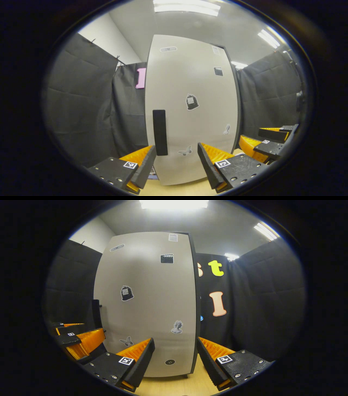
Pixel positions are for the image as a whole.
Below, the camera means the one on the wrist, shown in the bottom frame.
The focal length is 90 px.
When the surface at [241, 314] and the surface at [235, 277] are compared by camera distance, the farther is the surface at [235, 277].
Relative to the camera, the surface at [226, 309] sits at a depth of 855 mm.
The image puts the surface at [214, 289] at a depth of 931 mm.
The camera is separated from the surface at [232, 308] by 855 mm.
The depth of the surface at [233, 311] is 843 mm.
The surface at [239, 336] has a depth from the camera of 692 mm.
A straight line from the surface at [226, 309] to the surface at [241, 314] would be 206 mm long.
